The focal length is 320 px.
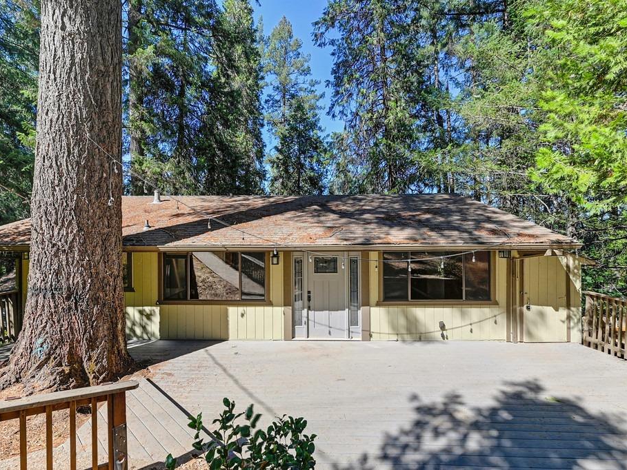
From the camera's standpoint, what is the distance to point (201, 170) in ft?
40.4

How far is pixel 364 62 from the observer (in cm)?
1354

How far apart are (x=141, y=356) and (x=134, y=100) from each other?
9642mm

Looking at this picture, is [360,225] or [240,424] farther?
[360,225]

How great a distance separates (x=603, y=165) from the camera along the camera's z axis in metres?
4.63

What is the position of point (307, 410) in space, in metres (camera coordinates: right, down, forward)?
(-0.08, 2.15, 3.89)

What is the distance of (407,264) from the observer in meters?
6.84

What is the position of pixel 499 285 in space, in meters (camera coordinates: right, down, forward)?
(3.95, 1.08, 6.83)

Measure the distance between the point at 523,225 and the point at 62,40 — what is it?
885 centimetres

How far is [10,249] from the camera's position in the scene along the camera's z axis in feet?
20.5

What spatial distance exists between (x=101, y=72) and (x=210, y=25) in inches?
379

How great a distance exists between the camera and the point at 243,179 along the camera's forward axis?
13742 millimetres

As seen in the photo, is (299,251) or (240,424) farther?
(299,251)

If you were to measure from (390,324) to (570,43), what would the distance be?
6.25 meters

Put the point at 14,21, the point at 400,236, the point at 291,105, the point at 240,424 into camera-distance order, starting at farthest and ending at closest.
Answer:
the point at 291,105 > the point at 14,21 > the point at 400,236 > the point at 240,424

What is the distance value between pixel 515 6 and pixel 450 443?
12.7 metres

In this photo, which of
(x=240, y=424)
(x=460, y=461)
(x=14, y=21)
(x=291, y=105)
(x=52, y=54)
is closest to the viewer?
(x=460, y=461)

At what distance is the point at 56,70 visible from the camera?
4520 mm

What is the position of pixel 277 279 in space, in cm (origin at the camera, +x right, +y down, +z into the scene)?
(-78, 96, 687)

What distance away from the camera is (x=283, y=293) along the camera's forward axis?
6.82m

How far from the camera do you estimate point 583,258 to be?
244 inches

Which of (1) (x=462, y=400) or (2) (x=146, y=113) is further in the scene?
(2) (x=146, y=113)

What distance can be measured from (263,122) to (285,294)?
38.8 ft
